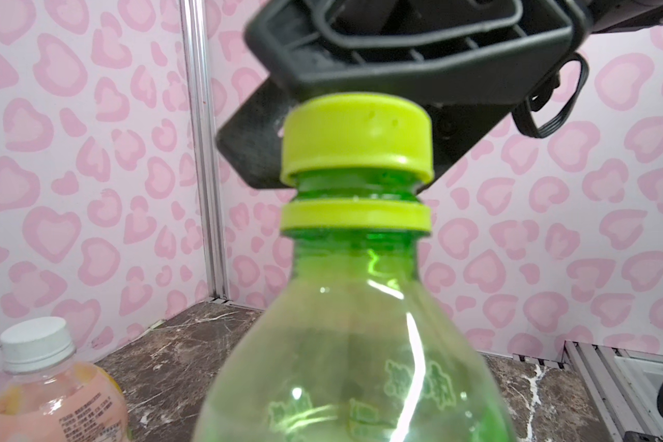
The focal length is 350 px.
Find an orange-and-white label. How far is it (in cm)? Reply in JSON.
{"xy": [57, 440], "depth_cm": 19.3}
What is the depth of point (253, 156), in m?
0.084
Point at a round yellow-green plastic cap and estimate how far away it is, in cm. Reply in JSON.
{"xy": [355, 135], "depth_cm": 6.0}
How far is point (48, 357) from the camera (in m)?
0.196
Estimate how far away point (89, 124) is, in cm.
53.5
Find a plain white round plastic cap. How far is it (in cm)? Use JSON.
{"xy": [37, 341], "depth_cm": 19.2}
